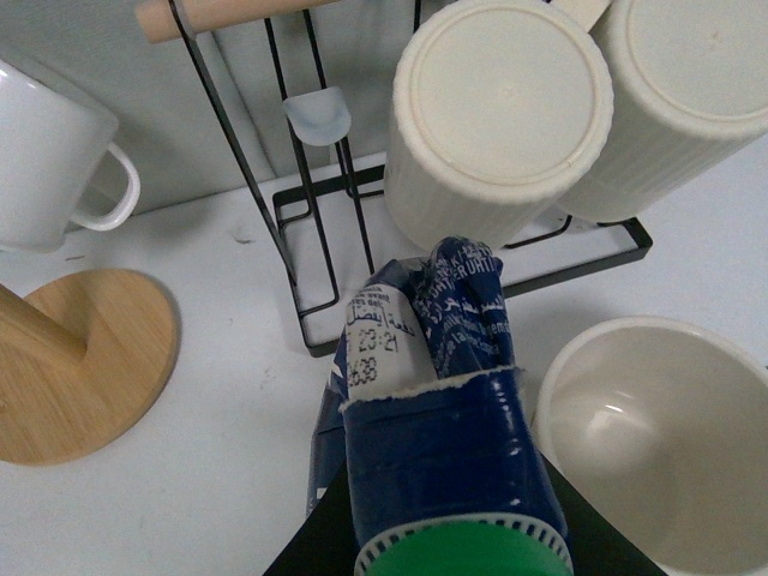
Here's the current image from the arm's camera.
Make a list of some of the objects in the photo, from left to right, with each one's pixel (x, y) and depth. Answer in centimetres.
- white cup: [52, 143], 18.9 cm
- wooden mug stand: [83, 357], 28.3 cm
- white cup: [499, 108], 15.7 cm
- white cup: [661, 425], 23.1 cm
- white cup: [690, 77], 16.4 cm

